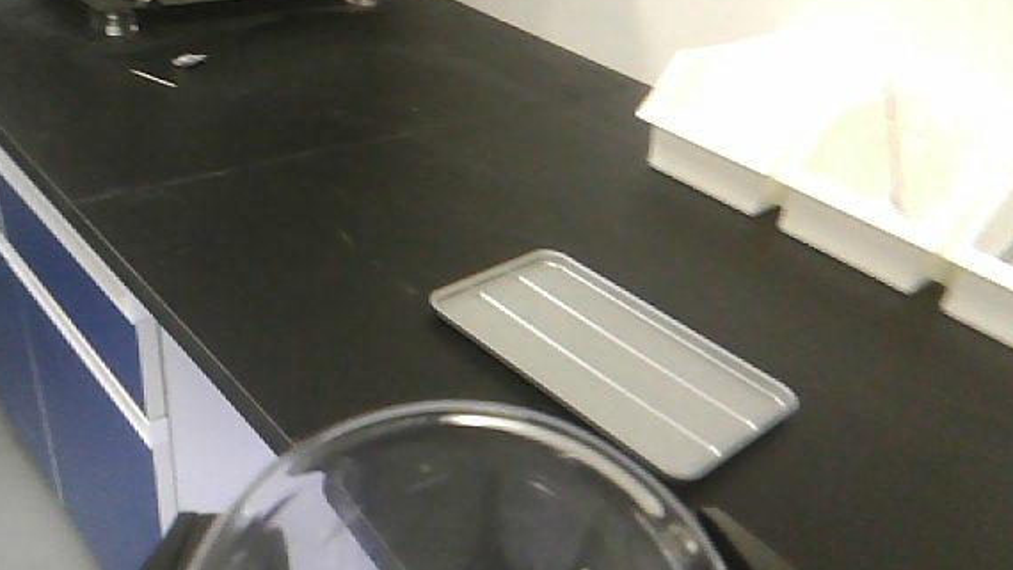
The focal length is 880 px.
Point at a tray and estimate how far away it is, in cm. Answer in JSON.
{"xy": [610, 359], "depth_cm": 66.5}
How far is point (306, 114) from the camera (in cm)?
96.7
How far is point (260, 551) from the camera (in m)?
0.108
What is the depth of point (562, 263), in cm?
77.1
